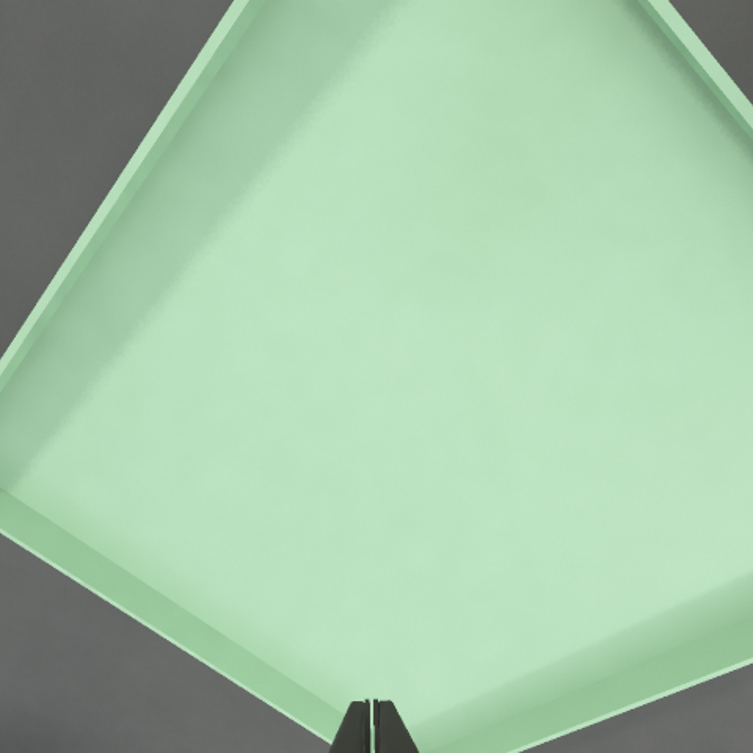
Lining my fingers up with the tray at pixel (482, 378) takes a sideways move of 34 millimeters to the right.
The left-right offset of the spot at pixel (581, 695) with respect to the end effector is 85 millimeters to the right.
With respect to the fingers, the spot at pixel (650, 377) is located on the right.
